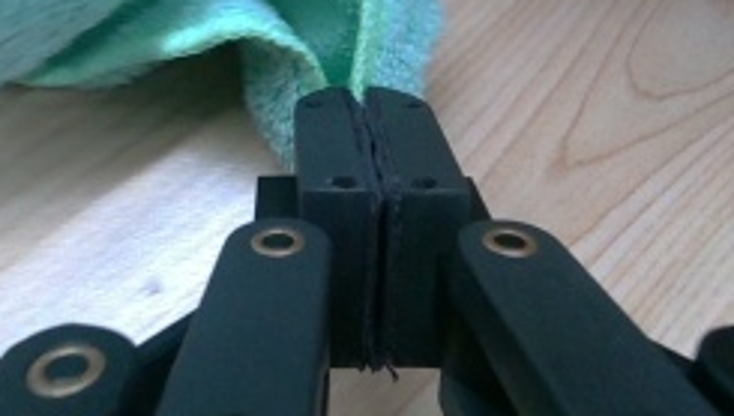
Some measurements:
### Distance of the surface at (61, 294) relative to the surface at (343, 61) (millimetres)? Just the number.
66

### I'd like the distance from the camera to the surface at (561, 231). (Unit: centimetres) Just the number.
13.4

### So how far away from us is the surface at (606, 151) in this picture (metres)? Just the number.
0.143

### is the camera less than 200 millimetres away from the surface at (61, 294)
yes

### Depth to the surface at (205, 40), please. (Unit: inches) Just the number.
4.0

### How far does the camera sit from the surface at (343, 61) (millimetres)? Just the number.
116

